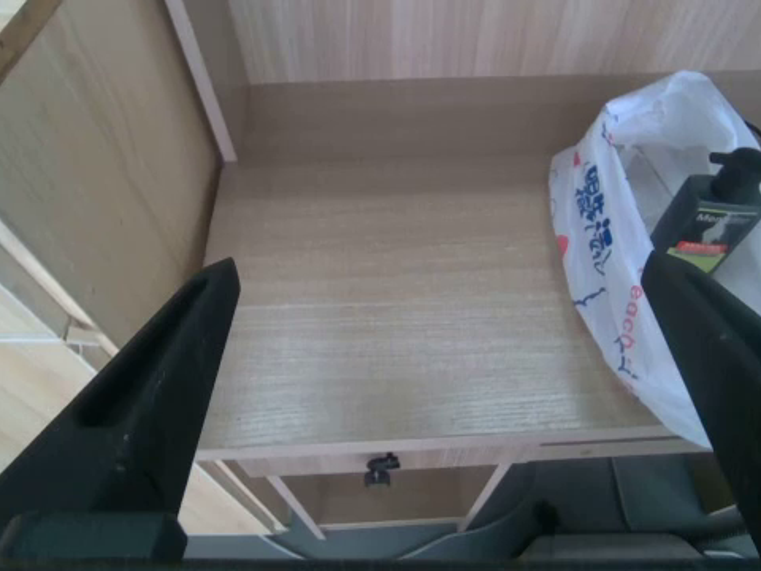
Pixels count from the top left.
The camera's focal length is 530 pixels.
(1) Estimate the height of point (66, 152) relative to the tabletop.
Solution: About 185 mm.
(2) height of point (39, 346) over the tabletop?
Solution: About 97 mm.
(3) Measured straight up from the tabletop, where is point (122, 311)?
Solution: About 68 mm.
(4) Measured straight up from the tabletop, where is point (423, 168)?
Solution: About 0 mm.
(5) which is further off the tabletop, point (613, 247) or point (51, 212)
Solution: Point (51, 212).
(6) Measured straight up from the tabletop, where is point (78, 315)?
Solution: About 109 mm.
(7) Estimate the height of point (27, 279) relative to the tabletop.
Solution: About 155 mm.
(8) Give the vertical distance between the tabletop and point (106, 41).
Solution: About 201 mm.
